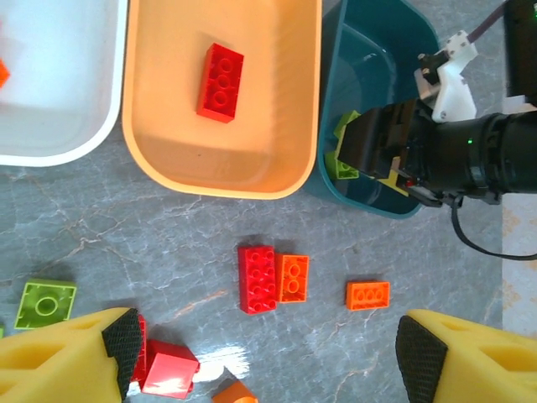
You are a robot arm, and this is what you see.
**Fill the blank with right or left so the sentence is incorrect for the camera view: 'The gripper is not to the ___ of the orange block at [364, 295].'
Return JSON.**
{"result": "left"}

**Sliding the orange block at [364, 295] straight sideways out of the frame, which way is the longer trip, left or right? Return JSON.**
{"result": "left"}

